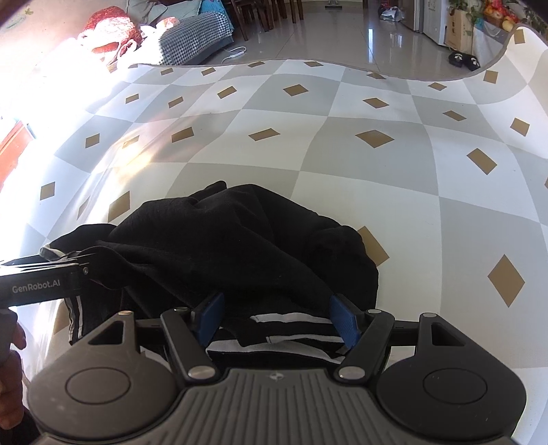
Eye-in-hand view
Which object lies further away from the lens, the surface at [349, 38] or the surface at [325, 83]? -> The surface at [349, 38]
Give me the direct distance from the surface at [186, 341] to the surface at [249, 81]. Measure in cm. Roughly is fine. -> 63 cm
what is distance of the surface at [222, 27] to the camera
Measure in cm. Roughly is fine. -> 145 cm
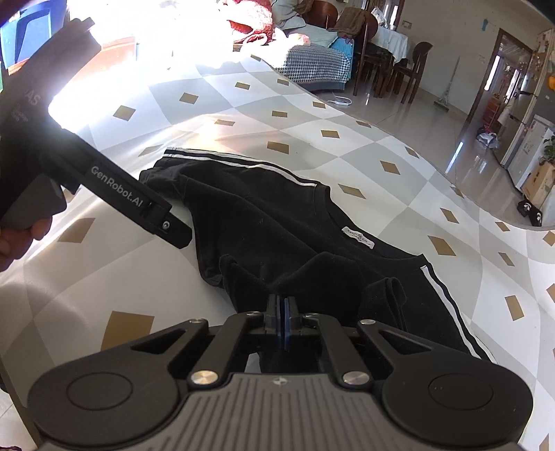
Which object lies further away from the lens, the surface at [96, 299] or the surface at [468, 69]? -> The surface at [468, 69]
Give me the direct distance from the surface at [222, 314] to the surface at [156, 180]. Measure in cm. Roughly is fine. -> 19 cm
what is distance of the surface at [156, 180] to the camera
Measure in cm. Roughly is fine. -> 29 cm
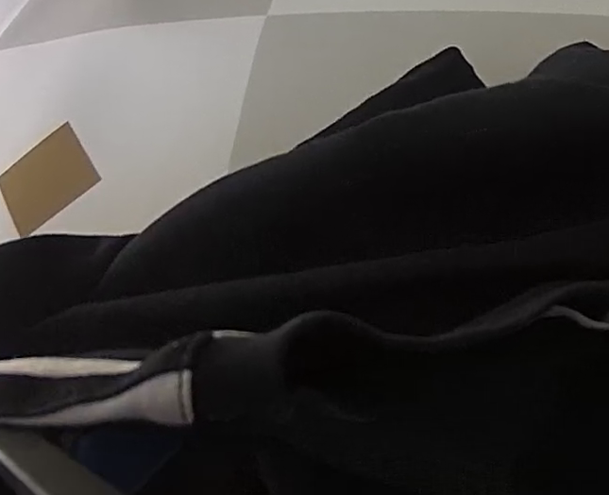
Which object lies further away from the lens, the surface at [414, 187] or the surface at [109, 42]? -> The surface at [109, 42]
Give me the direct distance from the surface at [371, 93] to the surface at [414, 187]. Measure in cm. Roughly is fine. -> 14 cm
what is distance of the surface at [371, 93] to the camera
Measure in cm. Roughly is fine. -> 29 cm
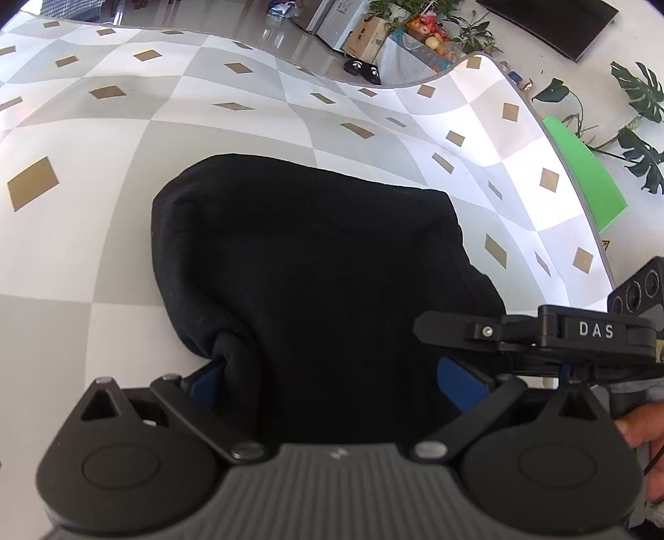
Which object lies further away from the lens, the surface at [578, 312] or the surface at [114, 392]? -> The surface at [578, 312]
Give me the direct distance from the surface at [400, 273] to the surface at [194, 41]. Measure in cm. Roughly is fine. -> 64 cm
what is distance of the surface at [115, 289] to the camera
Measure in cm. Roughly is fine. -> 14 cm
